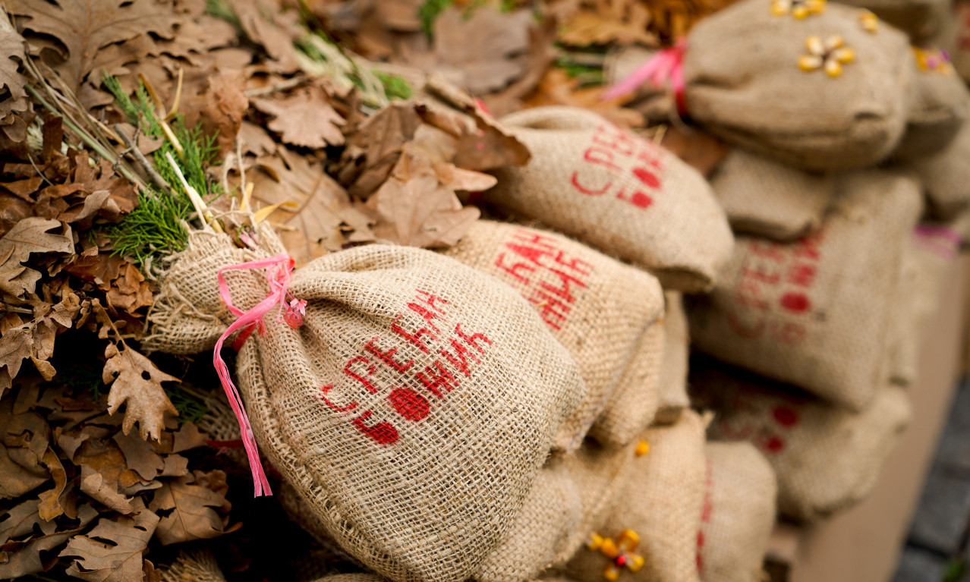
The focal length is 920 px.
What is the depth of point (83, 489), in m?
0.459
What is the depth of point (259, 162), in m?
0.540
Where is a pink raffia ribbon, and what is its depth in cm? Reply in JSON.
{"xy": [247, 327], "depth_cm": 47.2}
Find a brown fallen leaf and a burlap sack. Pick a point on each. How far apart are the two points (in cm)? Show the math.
Brown fallen leaf: at (419, 206), depth ≈ 54.0 cm
Burlap sack: at (615, 194), depth ≈ 58.7 cm
Gap across the image ≈ 12.2 cm
Depth gap = 58.7 - 54.0 = 4.7 cm
Distance = √(gap across the image² + depth gap²) = √(12.2² + 4.7²) = 13.1 cm
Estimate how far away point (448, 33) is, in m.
0.795
